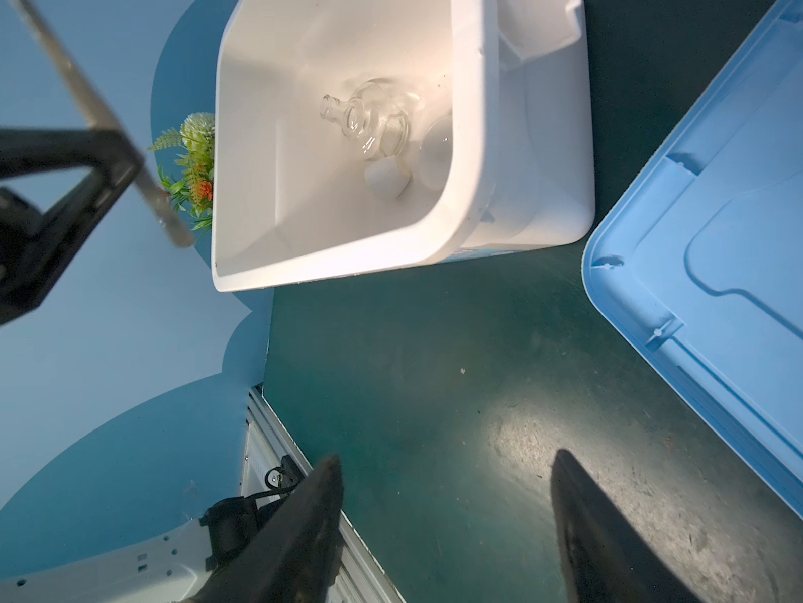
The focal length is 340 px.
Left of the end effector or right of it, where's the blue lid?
Looks like right.
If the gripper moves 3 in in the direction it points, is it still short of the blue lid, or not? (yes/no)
yes
